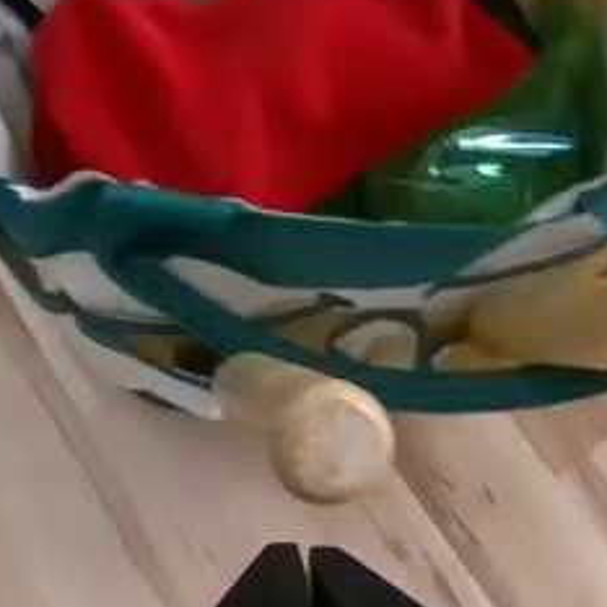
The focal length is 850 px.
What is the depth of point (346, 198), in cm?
22.7
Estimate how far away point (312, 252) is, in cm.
18.3
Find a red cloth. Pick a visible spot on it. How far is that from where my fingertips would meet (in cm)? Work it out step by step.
Where the fingertips would meet: pixel (321, 576), depth ≈ 10.9 cm
Red cloth: pixel (247, 94), depth ≈ 20.5 cm
Ahead = object depth - fingertip depth = 20.5 - 10.9 = 9.6 cm
Right of the fingertips ≈ -0.9 cm
Down from the fingertips ≈ -10.1 cm
Straight-line distance = √(ahead² + right² + down²) = √(9.6² + (-0.9)² + (-10.1)²) = 14.0 cm
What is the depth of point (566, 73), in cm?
22.4
